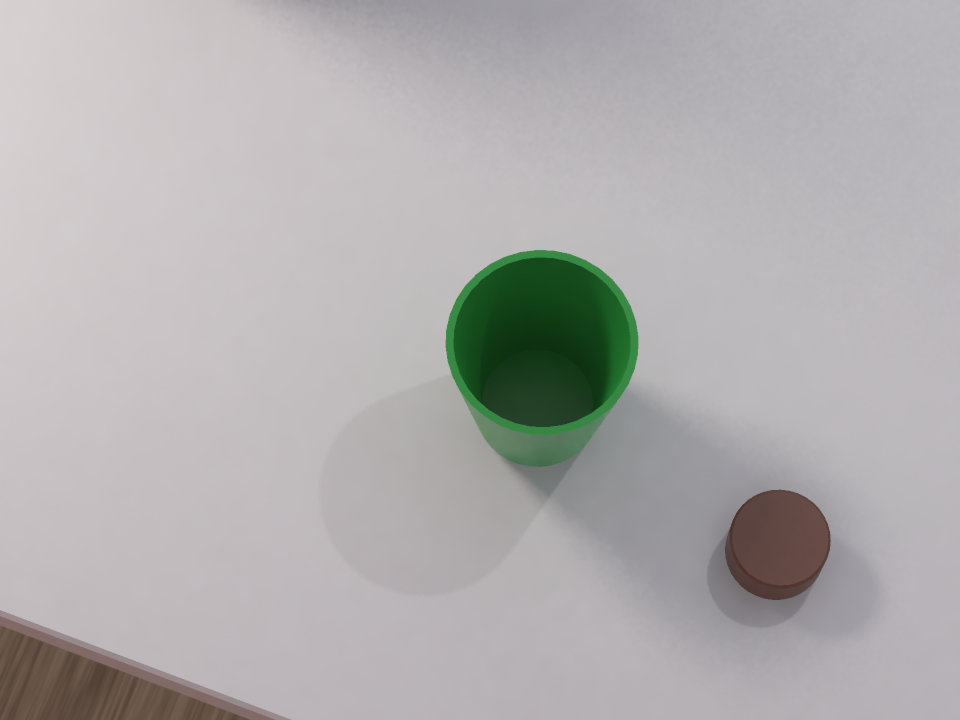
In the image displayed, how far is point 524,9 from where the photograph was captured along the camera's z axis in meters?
1.286

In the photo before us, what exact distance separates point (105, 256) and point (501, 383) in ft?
0.564

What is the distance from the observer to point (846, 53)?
128.1 centimetres

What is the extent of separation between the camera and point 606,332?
1.186m

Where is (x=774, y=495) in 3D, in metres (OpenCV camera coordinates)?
(0.116, 0.053, 1.203)

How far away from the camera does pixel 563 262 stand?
3.810ft

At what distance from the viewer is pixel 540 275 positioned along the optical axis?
117.4 cm

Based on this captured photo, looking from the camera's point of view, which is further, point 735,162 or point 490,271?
point 735,162

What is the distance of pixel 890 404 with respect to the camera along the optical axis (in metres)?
1.238

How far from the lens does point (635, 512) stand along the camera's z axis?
1225mm

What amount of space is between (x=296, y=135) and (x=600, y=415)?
0.690ft

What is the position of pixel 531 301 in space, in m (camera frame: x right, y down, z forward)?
(0.020, -0.023, 1.196)

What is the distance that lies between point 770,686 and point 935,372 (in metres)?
0.147

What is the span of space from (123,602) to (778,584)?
0.260 m

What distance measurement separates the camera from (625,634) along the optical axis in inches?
47.68

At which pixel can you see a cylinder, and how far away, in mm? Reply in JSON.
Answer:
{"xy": [777, 544], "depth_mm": 1197}

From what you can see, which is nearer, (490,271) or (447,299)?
(490,271)
